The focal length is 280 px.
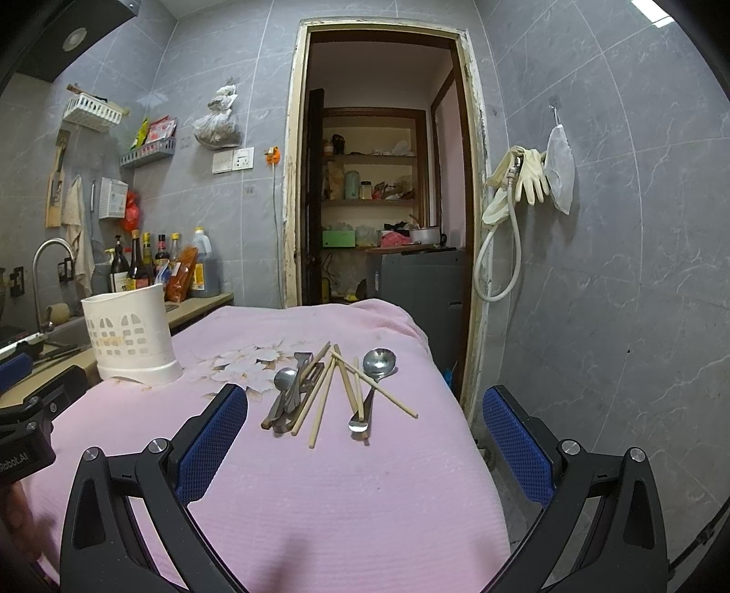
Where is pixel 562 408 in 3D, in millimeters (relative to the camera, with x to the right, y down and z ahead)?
(583, 301, 622)

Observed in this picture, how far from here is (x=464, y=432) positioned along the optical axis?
23.7 centimetres

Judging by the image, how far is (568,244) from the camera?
2.035ft

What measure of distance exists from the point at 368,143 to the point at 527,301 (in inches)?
74.75

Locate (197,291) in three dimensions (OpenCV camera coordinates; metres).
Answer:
(-0.573, -0.045, 0.861)

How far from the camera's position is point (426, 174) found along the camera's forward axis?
6.639 feet

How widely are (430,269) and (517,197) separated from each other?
2.252 feet

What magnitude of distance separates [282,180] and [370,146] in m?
1.53

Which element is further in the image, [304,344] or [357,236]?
[357,236]

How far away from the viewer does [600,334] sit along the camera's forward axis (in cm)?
50.3

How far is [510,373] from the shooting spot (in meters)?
0.96

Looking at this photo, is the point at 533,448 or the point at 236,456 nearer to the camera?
the point at 533,448

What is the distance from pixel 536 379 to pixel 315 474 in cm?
86.6

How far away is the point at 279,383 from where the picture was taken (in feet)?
1.08

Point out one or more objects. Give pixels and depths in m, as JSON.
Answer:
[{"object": "big spoon", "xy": [377, 366], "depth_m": 0.339}, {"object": "tiled wall", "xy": [593, 319], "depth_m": 0.530}, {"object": "fork", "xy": [287, 392], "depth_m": 0.305}, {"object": "doorway", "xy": [378, 205], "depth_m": 2.191}]

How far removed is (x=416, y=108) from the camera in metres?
1.90

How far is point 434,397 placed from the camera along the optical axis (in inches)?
11.30

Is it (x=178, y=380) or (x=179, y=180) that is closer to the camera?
(x=178, y=380)
